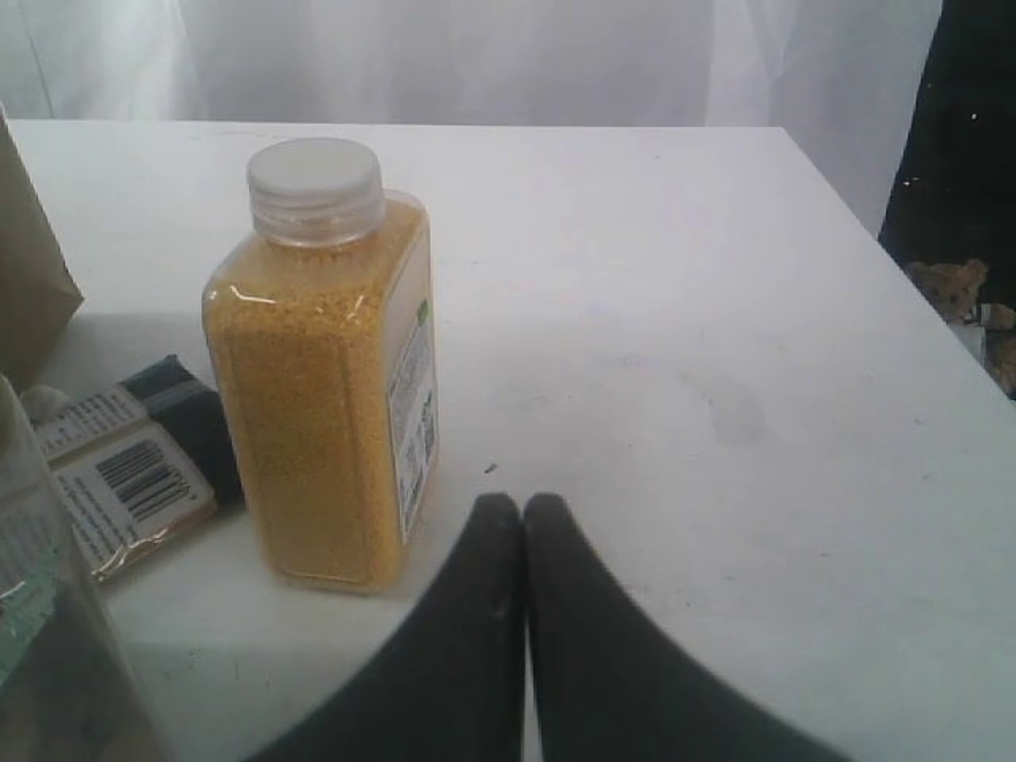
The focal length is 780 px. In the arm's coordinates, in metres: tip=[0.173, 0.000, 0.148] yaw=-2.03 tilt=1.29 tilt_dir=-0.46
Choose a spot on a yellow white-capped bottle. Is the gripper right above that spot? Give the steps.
Yellow white-capped bottle: pixel (319, 391)
Going straight down, the gripper lands: below the image
Gap right in the image ≈ -0.057 m
Gap up in the image ≈ 0.110 m
Image right, in the arm's axes = (cos(yaw), sin(yaw)) = (cos(-2.03), sin(-2.03)) = (-0.443, -0.896)
Image up, in the arm's axes = (-sin(yaw), cos(yaw)) = (0.896, -0.443)
Move = gap right × image right + gap up × image up = -0.057 × (-0.443, -0.896) + 0.110 × (0.896, -0.443) = (0.124, 0.002) m
Goal = tip + move = (0.173, 0.000) + (0.124, 0.002) = (0.297, 0.002) m
Length of the move = √(0.124² + 0.002²) = 0.124 m
Lined up (within 0.02 m)? 0.124 ≥ 0.02, so no
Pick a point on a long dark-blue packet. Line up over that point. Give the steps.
Long dark-blue packet: pixel (129, 477)
Going straight down, the gripper lands: below the image
Gap right in the image ≈ -0.148 m
Gap up in the image ≈ 0.151 m
Image right, in the arm's axes = (cos(yaw), sin(yaw)) = (cos(-2.03), sin(-2.03)) = (-0.443, -0.896)
Image up, in the arm's axes = (-sin(yaw), cos(yaw)) = (0.896, -0.443)
Move = gap right × image right + gap up × image up = -0.148 × (-0.443, -0.896) + 0.151 × (0.896, -0.443) = (0.201, 0.066) m
Goal = tip + move = (0.173, 0.000) + (0.201, 0.066) = (0.374, 0.066) m
Length of the move = √(0.201² + 0.066²) = 0.212 m
Lined up before the move (within 0.02 m)? 0.212 ≥ 0.02, so no
